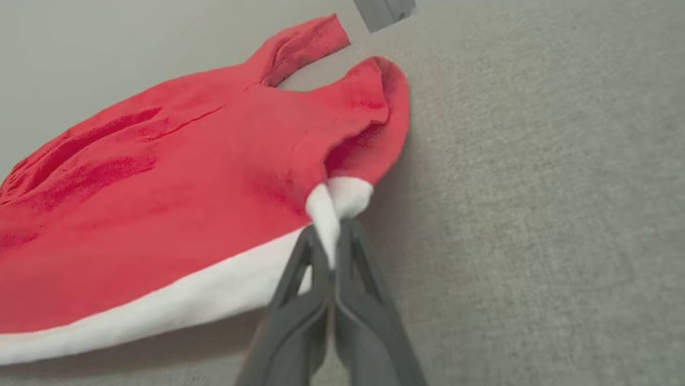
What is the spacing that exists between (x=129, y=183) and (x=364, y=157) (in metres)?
0.156

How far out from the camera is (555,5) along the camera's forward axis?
214 millimetres

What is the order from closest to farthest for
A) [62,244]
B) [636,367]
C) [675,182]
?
1. [636,367]
2. [675,182]
3. [62,244]

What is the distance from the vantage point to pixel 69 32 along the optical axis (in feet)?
2.008

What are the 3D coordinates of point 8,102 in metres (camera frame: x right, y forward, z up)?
(-0.539, 0.702, 0.147)

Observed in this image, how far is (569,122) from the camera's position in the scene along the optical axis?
0.155 m

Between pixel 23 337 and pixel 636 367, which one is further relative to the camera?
pixel 23 337

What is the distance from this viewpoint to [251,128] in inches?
7.59

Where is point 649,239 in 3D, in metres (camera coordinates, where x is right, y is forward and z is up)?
(0.076, 0.114, -0.011)

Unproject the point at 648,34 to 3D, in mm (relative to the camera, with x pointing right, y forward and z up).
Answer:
(113, 168, 59)

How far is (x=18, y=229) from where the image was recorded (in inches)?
10.20

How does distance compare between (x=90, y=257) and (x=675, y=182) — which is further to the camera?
(x=90, y=257)

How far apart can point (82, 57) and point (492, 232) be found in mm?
686

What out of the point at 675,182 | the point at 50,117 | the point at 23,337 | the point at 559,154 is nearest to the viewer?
the point at 675,182

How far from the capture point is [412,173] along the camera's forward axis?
17.4cm

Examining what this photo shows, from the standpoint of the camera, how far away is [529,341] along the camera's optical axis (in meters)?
0.110

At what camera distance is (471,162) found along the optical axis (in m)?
0.163

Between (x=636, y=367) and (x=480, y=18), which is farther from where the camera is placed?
(x=480, y=18)

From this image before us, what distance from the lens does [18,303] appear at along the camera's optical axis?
191 millimetres

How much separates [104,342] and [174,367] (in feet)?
0.090

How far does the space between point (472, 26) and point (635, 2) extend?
0.074 m

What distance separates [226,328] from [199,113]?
0.174 meters

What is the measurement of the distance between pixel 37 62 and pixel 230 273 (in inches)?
27.30
